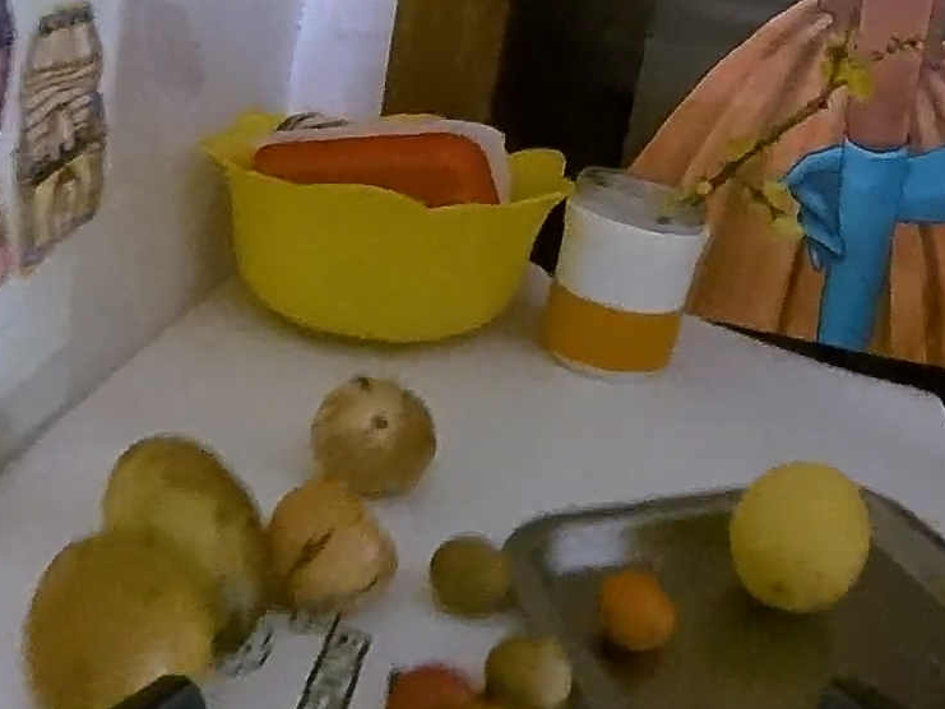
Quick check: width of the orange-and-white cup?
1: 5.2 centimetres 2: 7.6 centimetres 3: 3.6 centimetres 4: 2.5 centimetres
2
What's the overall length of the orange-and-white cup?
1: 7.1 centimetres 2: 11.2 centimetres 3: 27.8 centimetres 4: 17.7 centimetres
2
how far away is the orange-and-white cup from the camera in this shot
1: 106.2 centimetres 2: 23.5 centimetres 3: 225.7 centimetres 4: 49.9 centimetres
4
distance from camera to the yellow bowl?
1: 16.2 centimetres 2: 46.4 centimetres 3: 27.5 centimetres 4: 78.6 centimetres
2
